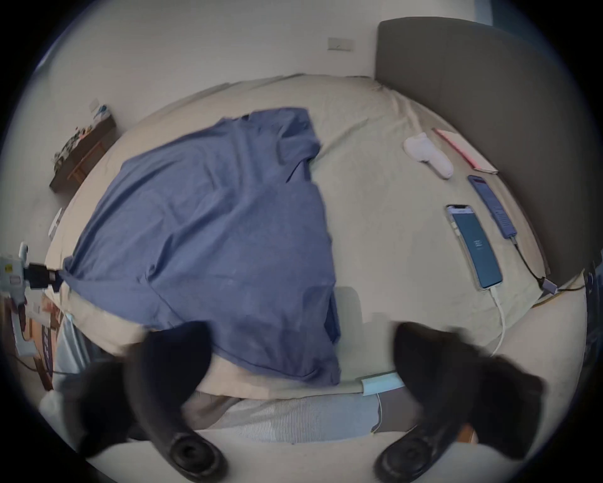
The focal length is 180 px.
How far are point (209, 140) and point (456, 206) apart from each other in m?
0.552

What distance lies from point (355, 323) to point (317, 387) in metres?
0.071

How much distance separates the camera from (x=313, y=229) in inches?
7.85

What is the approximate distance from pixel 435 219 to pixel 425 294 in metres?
0.122

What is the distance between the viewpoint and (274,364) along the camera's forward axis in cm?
13.2

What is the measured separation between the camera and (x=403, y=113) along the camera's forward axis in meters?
0.451

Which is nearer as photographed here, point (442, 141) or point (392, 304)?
point (392, 304)

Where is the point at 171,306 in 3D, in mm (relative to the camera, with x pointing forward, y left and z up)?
(157, 145, -72)

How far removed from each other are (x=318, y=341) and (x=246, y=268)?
0.348 feet

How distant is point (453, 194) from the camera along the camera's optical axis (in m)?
0.246

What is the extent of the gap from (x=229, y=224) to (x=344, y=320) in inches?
6.63

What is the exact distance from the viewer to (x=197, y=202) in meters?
0.251

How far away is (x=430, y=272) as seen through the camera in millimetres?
178

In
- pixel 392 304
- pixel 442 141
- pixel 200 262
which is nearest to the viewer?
pixel 392 304

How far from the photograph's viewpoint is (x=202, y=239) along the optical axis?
199mm

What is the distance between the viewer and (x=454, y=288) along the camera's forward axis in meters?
0.164

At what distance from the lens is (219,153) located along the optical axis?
322 millimetres

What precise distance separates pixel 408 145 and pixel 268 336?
0.427 metres

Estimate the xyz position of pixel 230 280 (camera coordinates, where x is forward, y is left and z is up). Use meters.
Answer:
(0.182, 0.077, -0.041)

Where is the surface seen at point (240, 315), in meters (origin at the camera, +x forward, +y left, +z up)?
(0.158, 0.060, -0.072)

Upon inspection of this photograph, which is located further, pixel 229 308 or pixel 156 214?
pixel 156 214

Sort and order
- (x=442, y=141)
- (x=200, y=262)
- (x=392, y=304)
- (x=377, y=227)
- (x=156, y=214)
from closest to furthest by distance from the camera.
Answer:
(x=392, y=304), (x=200, y=262), (x=377, y=227), (x=156, y=214), (x=442, y=141)
